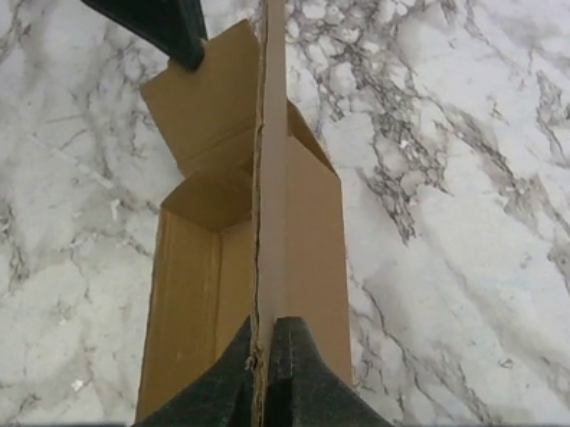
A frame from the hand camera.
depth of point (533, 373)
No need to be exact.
0.34 metres.

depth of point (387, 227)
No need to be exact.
0.40 metres.

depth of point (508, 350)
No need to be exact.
0.35 metres.

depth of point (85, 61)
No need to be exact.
0.50 metres.

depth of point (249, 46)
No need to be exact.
0.31 metres.

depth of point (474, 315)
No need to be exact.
0.36 metres.

